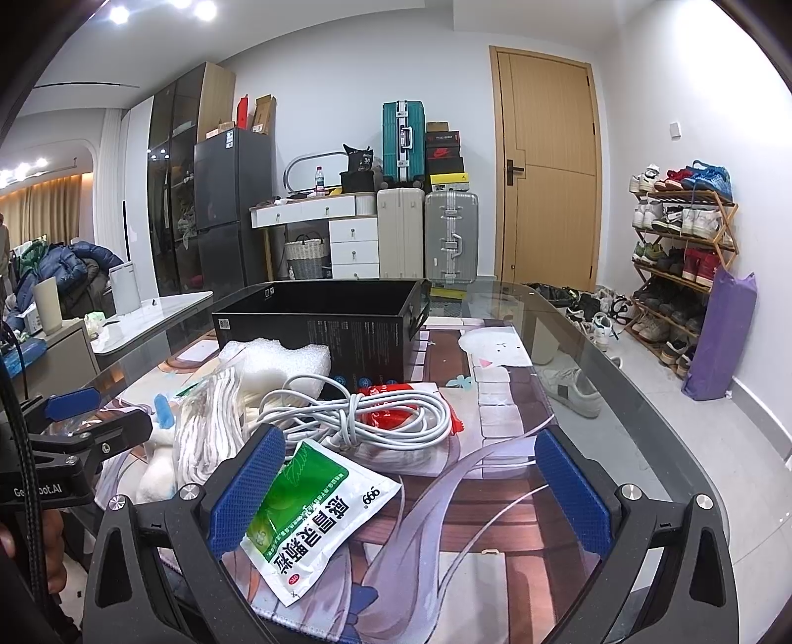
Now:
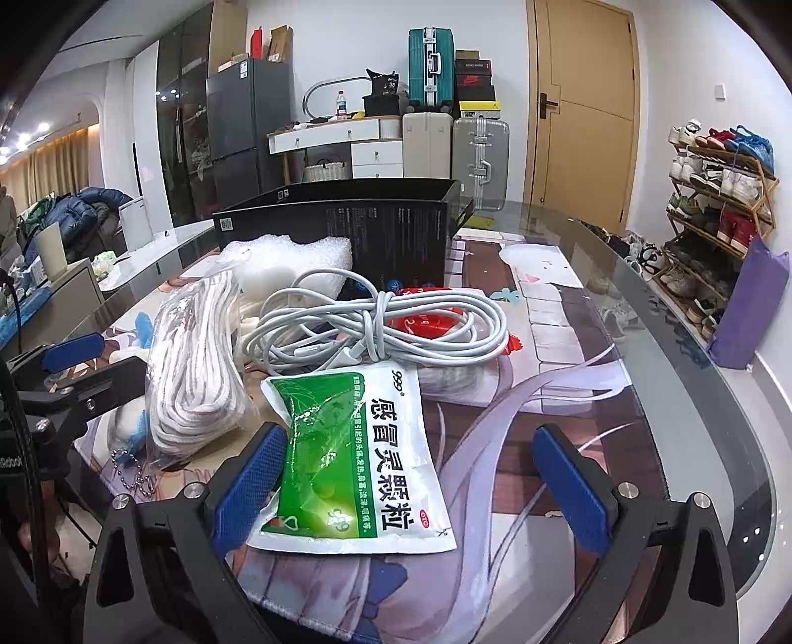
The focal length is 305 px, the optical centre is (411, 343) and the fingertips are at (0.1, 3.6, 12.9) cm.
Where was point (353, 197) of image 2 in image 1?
[328, 311]
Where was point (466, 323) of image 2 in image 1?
[418, 416]
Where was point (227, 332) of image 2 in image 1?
[235, 417]
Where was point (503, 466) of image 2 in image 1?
[449, 519]
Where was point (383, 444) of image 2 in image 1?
[355, 506]
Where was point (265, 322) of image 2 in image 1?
[264, 416]
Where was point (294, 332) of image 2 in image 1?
[287, 422]
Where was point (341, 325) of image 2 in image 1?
[323, 420]
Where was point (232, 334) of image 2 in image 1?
[239, 419]
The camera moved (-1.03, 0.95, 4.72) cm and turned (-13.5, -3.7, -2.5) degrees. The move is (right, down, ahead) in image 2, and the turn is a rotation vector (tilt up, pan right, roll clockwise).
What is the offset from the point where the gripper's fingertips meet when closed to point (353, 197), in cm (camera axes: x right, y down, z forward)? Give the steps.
Same point in image 1: (328, 311)
Lens distortion: too large to triangulate
Depth by eye ≈ 26.6 cm
Right of the camera ≈ -5.6 cm
Down from the camera ≈ -14.0 cm
Offset = (right, down, depth) − fingertips = (-5.6, -14.0, 26.6) − (0.1, 3.6, 12.9) = (-5.7, -17.6, 13.7) cm
Between the fingers? no
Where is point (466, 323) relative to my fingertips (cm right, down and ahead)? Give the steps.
Same point in image 1: (418, 416)
Lens distortion: small
Without the rotation = (418, 416) rotated by (13.5, 3.7, 2.5) degrees = (436, 344)
Disparity in x = 436 − 466 = -30 px
Pixels from centre = 436 − 411 = 25 px
Depth = (focal length × move right − pixels from centre × move ahead) ÷ disparity = (305 × (-1.03) − 25 × 4.72) ÷ (-30) = (-314.15 − 118) ÷ (-30) = -432.15 ÷ (-30) = 14.4 cm
Right of the camera = (x − centre x) × depth ÷ focal length = (466 − 411) × 14.4 ÷ 305 = 2.6 cm
Down from the camera = (y − centre y) × depth ÷ focal length = (323 − 343) × 14.4 ÷ 305 = -0.9 cm
Offset = (right, down, depth) − fingertips = (2.6, -0.9, 14.4) − (0.1, 3.6, 12.9) = (2.5, -4.5, 1.5) cm
Between the fingers? no
